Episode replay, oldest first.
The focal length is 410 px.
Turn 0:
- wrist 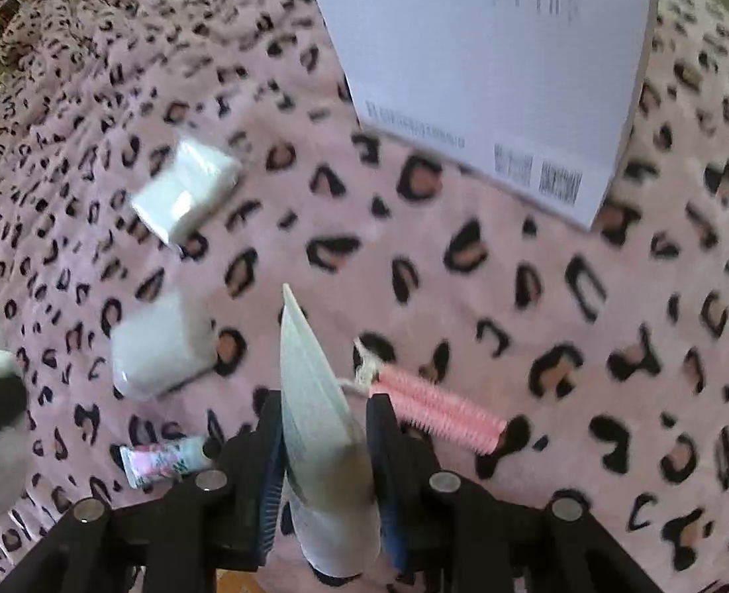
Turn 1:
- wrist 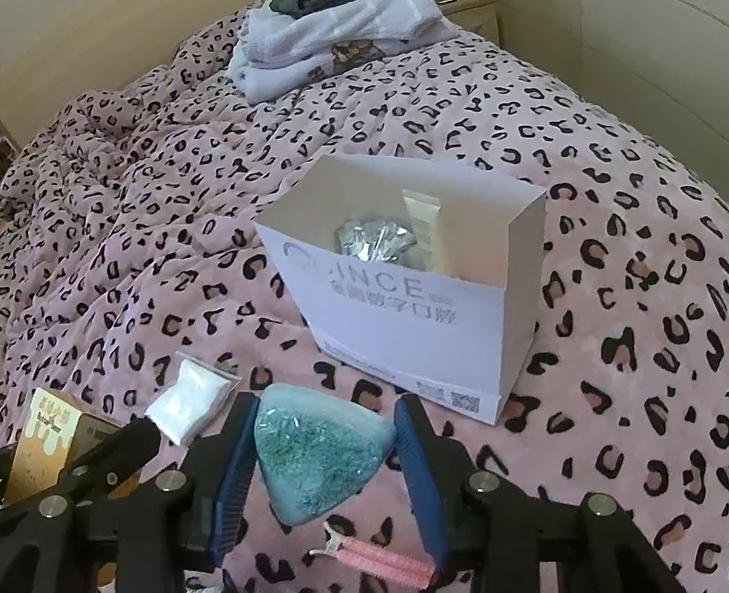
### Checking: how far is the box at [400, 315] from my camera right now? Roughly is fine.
From the viewpoint of this photo, the box at [400, 315] is 272 mm away.

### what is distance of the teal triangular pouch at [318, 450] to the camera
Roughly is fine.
Relative to the camera, the teal triangular pouch at [318, 450] sits at a depth of 101 mm.

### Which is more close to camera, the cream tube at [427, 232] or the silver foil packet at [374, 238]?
Checking the cream tube at [427, 232] against the silver foil packet at [374, 238], the one with less depth is the cream tube.

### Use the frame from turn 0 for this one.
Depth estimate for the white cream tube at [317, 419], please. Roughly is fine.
Along the camera's viewing axis, the white cream tube at [317, 419] is 104 mm out.

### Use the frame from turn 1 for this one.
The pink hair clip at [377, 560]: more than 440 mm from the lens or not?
no

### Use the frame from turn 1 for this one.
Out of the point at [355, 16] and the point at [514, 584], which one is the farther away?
Ranking the point at [355, 16] and the point at [514, 584] by depth, the farther comes out as the point at [355, 16].

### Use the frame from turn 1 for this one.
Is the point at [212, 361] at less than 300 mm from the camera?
no

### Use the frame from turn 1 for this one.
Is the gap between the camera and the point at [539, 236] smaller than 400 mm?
yes

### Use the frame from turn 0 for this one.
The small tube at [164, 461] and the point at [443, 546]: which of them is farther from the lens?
Comparing the point at [443, 546] and the small tube at [164, 461], the more distant object is the small tube at [164, 461].

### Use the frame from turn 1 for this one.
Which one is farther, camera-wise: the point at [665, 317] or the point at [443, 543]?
Between the point at [665, 317] and the point at [443, 543], the more distant from the lens is the point at [665, 317].

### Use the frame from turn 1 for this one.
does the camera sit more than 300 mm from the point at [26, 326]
yes

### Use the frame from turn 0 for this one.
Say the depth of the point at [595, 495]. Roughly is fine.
The point at [595, 495] sits 204 mm from the camera.

